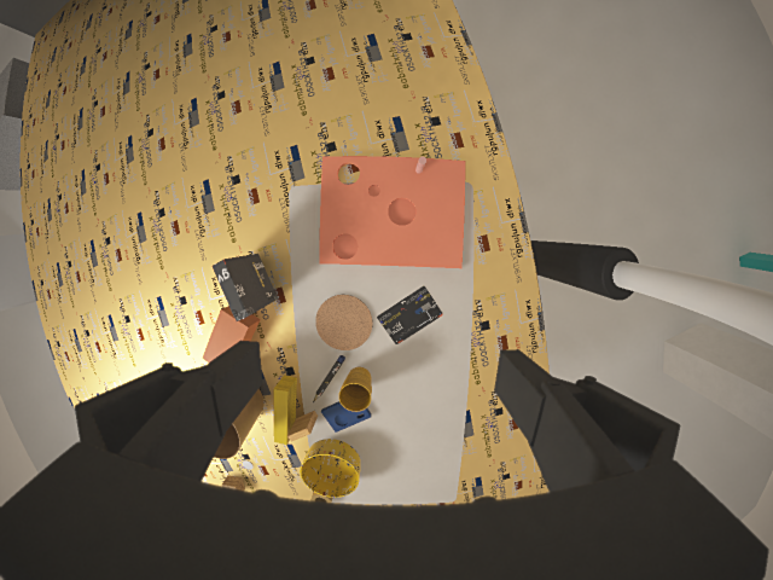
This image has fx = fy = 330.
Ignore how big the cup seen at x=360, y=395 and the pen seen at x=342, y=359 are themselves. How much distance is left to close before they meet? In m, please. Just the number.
0.016
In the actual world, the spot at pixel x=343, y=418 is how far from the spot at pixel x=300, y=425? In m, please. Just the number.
0.074
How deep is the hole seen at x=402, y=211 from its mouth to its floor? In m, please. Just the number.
0.008
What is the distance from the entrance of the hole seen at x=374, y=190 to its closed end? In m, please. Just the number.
0.007
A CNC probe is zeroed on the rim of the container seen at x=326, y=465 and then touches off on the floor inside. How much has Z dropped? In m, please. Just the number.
0.046
